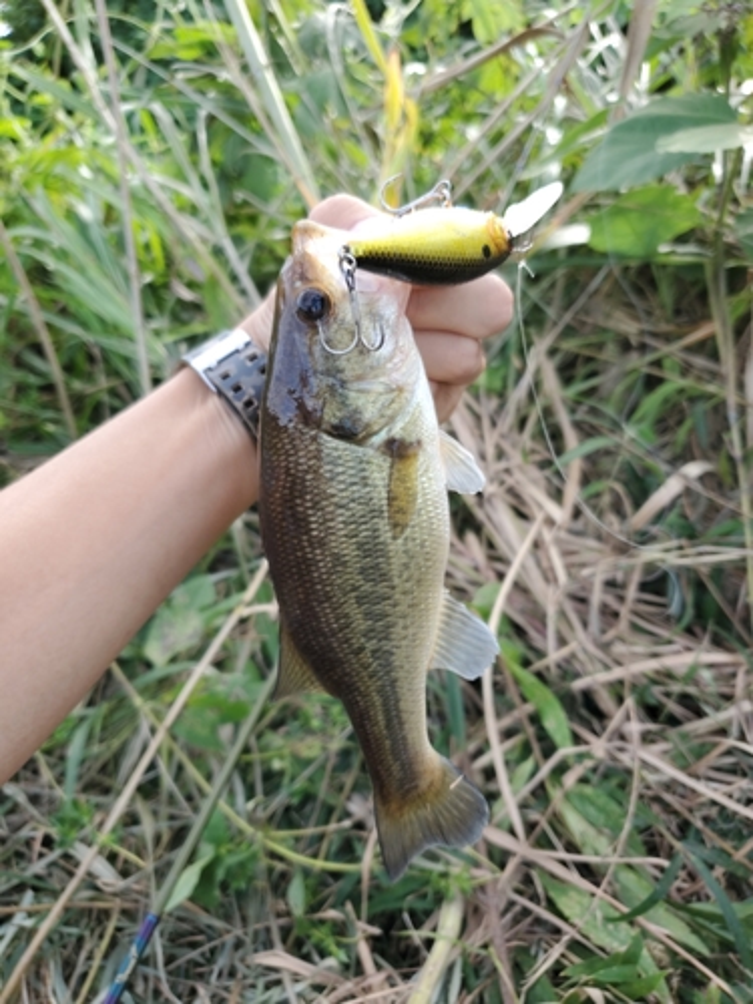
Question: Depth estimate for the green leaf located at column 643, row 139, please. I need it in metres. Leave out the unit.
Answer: 0.485

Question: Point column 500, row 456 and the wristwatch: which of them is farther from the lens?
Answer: point column 500, row 456

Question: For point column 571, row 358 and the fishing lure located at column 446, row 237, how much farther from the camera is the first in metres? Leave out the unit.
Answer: 0.294

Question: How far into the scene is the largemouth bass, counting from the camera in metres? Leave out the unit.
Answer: 0.380

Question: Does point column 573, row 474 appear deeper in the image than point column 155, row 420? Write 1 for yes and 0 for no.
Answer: 1

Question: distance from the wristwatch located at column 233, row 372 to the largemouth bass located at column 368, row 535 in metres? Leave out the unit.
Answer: 0.119

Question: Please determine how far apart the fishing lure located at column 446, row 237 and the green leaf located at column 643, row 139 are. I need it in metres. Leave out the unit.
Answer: 0.191

